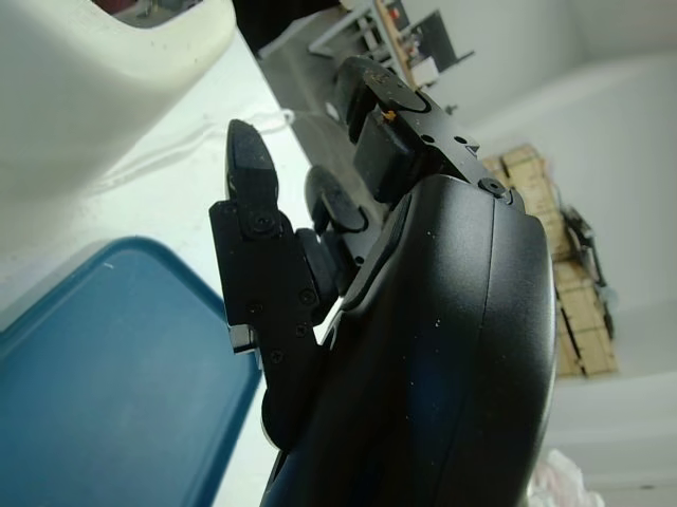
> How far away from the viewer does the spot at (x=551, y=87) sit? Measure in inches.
119.4
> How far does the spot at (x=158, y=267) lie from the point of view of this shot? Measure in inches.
9.5
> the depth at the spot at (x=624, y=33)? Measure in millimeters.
2793
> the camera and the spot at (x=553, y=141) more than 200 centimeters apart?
yes
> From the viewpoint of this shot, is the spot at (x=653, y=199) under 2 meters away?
no
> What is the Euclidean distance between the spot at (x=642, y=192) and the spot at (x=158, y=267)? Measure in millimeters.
3990
